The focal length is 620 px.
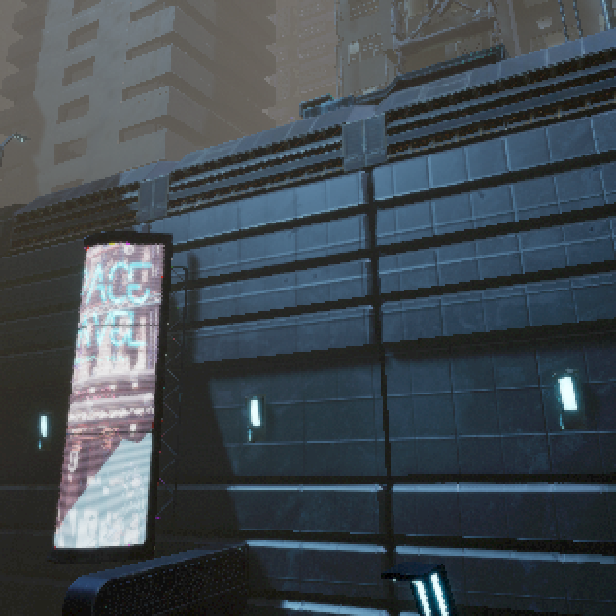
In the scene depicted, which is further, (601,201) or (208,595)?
(208,595)

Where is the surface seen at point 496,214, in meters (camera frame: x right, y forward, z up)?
(3.41, 10.91, 1.72)

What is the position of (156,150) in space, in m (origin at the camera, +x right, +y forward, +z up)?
(-8.98, 36.50, 9.52)

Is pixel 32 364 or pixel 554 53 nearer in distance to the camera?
pixel 554 53

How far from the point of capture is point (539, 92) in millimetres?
11464

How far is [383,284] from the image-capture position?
11847mm

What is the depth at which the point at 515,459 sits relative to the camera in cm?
1041

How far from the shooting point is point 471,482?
10932 mm

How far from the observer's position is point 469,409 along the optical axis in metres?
10.9

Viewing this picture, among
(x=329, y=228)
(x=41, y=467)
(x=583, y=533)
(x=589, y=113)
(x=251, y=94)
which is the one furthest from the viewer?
(x=251, y=94)

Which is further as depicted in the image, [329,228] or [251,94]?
[251,94]

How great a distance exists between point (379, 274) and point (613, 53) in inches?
236

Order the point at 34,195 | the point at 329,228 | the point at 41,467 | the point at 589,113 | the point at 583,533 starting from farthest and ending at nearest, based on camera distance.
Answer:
1. the point at 34,195
2. the point at 41,467
3. the point at 329,228
4. the point at 589,113
5. the point at 583,533

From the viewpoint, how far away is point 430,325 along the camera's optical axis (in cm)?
1125

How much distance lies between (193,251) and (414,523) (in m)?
7.47

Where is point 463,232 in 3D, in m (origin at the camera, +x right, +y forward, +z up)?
(2.87, 11.21, 1.43)

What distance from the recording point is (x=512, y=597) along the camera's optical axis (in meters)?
9.98

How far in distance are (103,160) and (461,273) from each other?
33.0 metres

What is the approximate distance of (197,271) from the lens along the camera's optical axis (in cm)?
1429

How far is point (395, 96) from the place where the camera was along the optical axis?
43.8ft

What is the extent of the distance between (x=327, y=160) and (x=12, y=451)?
10.8m

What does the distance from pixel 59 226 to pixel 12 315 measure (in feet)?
8.76

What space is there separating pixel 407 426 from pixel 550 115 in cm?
630
